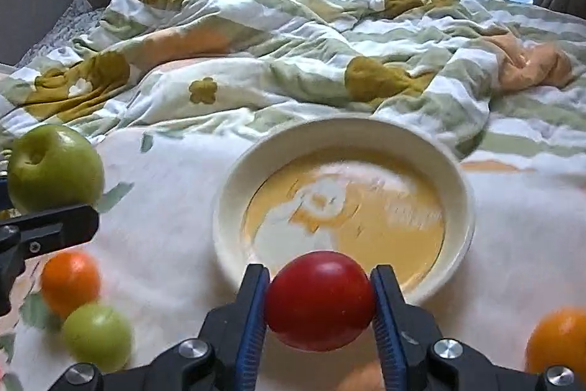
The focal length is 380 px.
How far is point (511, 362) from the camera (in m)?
0.21
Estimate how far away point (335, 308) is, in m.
0.10
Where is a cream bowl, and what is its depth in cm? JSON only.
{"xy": [460, 202], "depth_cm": 27.4}
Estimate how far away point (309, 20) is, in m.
0.89
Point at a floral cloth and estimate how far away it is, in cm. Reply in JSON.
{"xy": [165, 229], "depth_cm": 32.5}
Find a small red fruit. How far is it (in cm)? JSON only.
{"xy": [318, 299], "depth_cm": 10.1}
